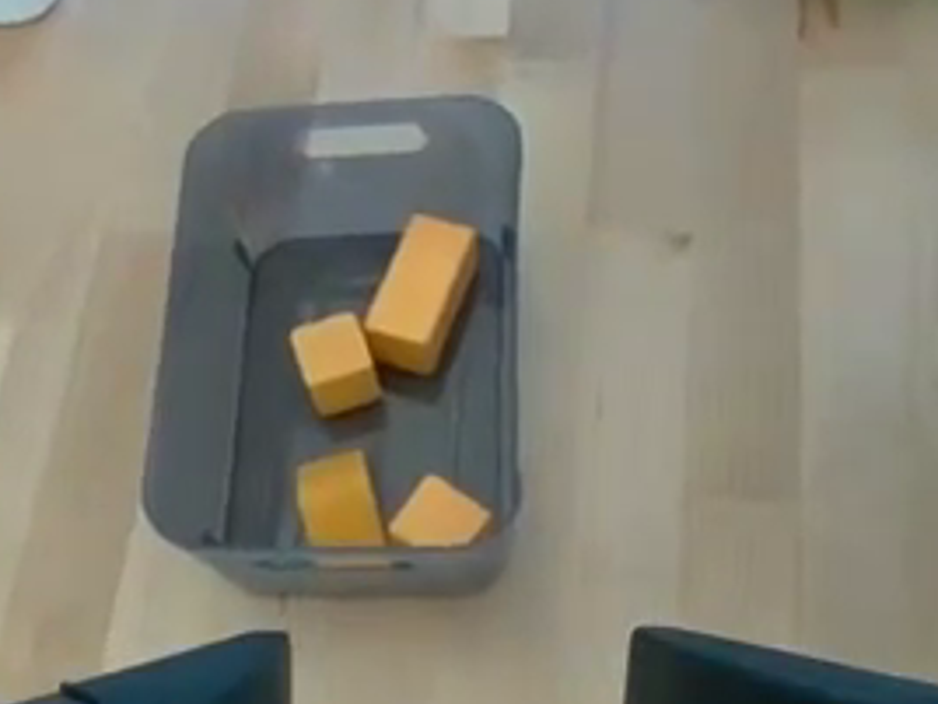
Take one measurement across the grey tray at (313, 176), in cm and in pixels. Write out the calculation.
Physical span ≈ 15.7 cm
Edges: (162, 346), (516, 346)
Apparent span = 516 - 162 = 354 px
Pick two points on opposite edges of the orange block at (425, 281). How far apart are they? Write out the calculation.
Physical span ≈ 6.8 cm
Edges: (393, 367), (448, 223)
Apparent span = √((448 - 393)² + (367 - 223)²) = 154 px
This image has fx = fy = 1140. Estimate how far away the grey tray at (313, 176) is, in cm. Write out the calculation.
Depth = focal length · physical span / apparent span = 1140 · 15.7 / 354 = 50.6 cm
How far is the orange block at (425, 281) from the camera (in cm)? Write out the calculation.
Depth = focal length · physical span / apparent span = 1140 · 6.8 / 154 = 50.3 cm
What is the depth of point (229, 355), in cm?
51.6
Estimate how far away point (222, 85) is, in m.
0.597
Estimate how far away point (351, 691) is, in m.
0.464
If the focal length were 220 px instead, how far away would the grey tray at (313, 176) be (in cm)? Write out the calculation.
Depth = focal length · physical span / apparent span = 220 · 15.7 / 354 = 9.8 cm
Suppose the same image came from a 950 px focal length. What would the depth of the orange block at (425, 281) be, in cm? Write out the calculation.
Depth = focal length · physical span / apparent span = 950 · 6.8 / 154 = 41.9 cm
